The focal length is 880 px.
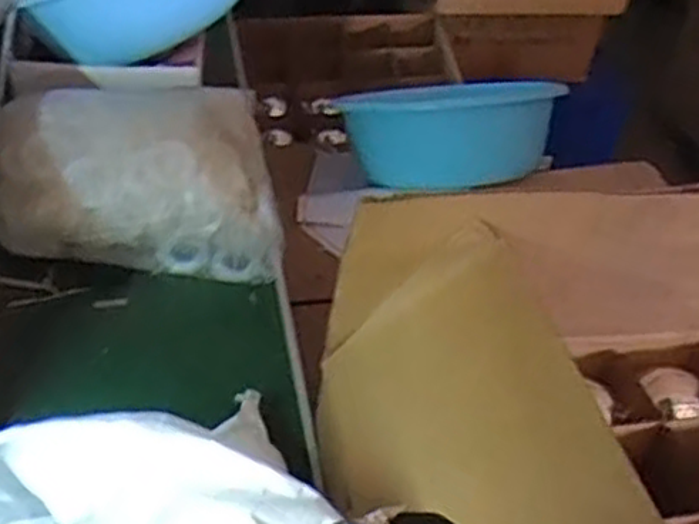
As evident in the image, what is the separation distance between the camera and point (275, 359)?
3.322 ft

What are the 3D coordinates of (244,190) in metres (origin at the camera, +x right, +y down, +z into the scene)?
(-0.123, -0.084, 1.020)

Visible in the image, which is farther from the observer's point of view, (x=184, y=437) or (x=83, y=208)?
(x=83, y=208)

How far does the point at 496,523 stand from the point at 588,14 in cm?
170.6

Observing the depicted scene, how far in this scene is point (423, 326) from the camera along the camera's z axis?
2.369ft

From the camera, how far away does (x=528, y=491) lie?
0.616 metres

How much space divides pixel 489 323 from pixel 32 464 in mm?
367

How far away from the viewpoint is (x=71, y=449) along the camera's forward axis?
0.621 metres

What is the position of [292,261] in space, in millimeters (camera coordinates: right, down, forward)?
(-83, -1, 1271)

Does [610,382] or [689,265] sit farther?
[610,382]

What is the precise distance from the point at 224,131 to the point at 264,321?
22.9 cm

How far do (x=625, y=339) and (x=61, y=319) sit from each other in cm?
62.8

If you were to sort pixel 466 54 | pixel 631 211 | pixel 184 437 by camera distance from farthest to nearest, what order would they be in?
pixel 466 54 → pixel 631 211 → pixel 184 437

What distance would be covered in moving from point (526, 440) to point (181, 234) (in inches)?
20.59

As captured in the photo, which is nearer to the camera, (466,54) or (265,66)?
(265,66)

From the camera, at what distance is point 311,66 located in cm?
185.3

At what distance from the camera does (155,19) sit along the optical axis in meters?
1.122

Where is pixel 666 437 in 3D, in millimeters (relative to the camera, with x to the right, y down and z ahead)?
(309, 171, 869)

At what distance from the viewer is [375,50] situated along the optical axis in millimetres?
1872

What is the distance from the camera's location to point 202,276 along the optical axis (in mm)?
1037

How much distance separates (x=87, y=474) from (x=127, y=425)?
0.159 ft

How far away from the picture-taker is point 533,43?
2131 millimetres

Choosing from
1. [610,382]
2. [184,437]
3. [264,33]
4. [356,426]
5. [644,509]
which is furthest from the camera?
[264,33]
